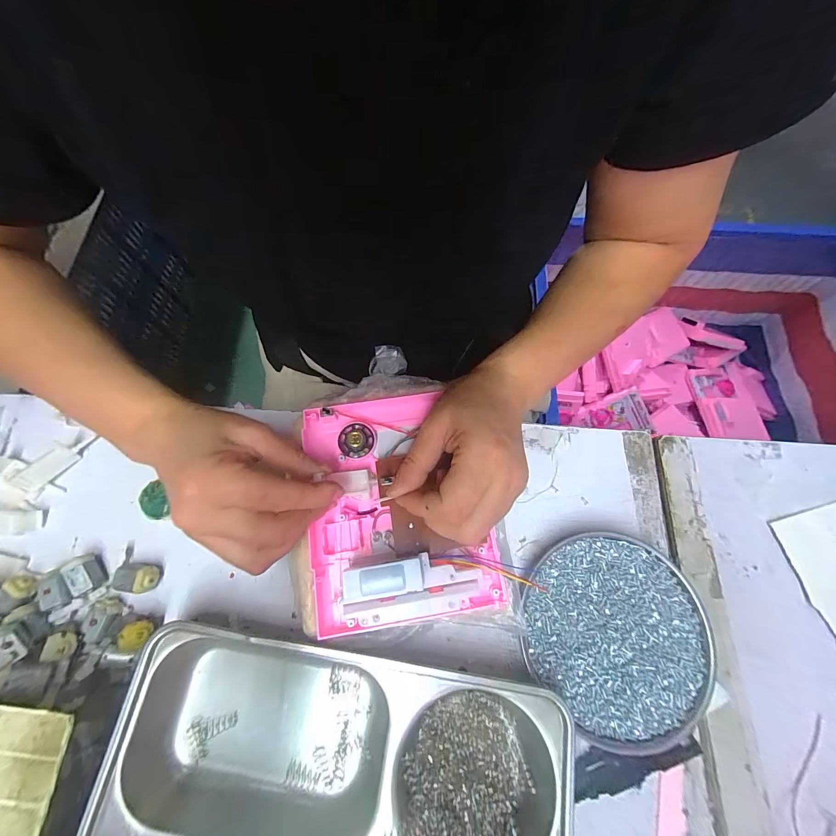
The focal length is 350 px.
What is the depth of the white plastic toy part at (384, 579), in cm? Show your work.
Endpoints: (342, 588), (424, 572)
Actual span: about 5.4 cm
Apparent span = sqrt((424 - 342)^2 + (588 - 572)^2) = 84 px
Distance from the camera = focal length * actual span / apparent span = 350 * 5.4 / 84 = 22.5 cm
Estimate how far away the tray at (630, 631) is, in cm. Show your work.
Endpoints: (617, 533), (617, 754)
Actual span: about 16.5 cm
Apparent span = 754 - 533 = 221 px
Distance from the camera = focal length * actual span / apparent span = 350 * 16.5 / 221 = 26.1 cm
